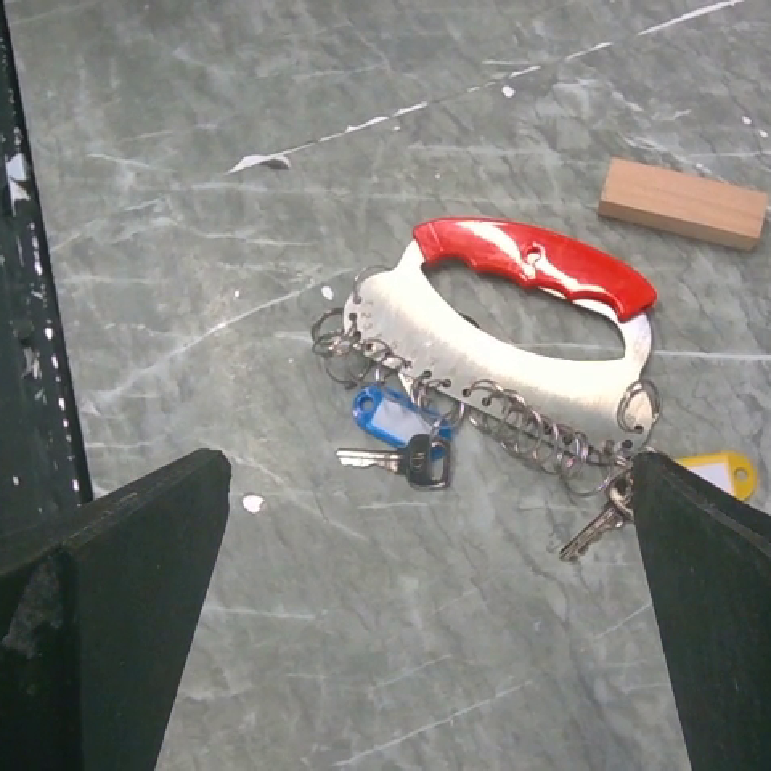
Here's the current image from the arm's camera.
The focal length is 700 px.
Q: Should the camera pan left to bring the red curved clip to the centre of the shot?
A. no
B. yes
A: A. no
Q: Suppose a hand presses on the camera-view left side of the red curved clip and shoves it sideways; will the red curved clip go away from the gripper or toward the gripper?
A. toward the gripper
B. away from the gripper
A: B. away from the gripper
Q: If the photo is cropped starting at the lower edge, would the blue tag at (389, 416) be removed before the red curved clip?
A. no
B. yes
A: B. yes
